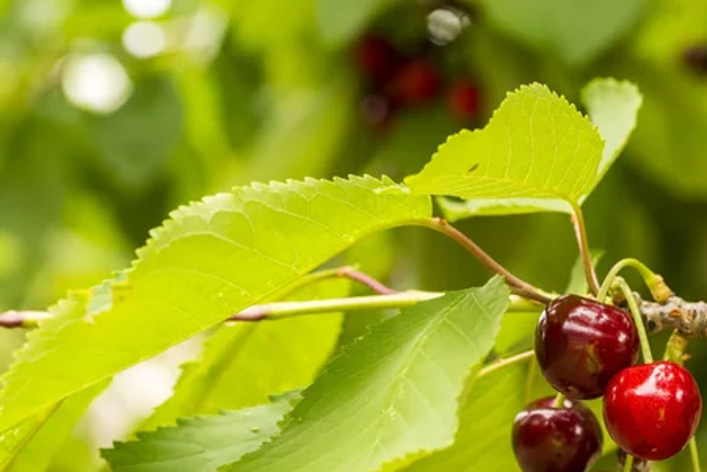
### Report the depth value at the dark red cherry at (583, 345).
36.3 centimeters

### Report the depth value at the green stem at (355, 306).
40.9 centimeters

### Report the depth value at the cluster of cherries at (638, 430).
36.2 centimeters

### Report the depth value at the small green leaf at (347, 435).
34.0 centimeters

